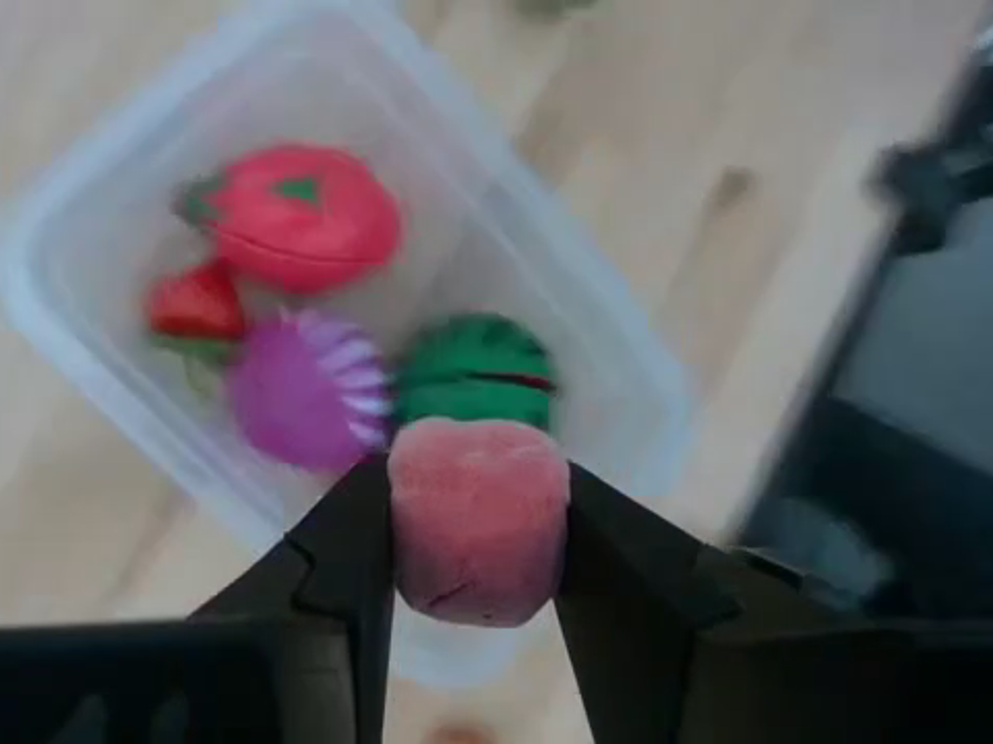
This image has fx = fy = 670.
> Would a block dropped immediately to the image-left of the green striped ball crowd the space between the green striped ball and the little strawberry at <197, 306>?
yes
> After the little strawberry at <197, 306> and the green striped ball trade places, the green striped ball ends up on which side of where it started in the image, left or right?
left
